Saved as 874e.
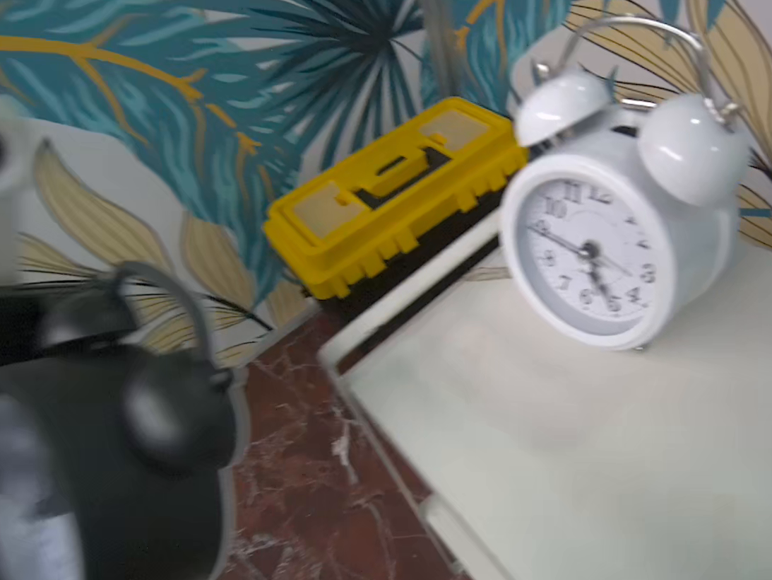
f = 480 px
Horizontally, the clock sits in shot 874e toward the right.
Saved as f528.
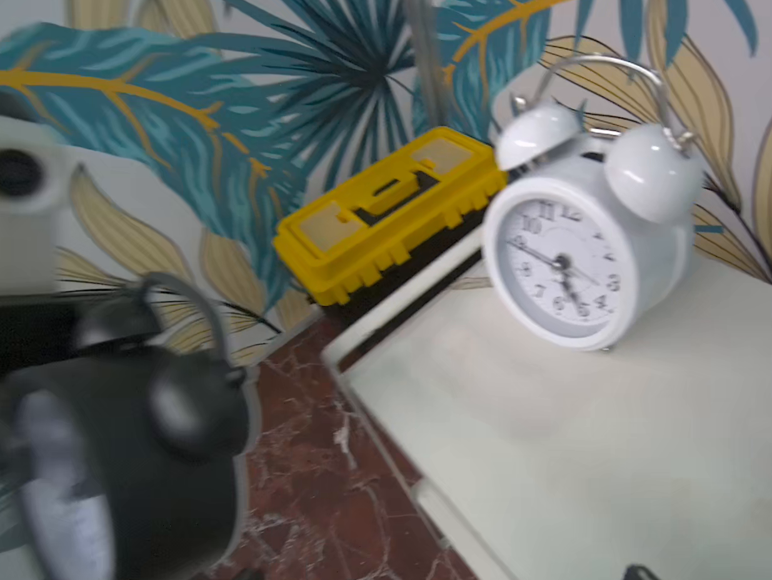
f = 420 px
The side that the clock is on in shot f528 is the right.
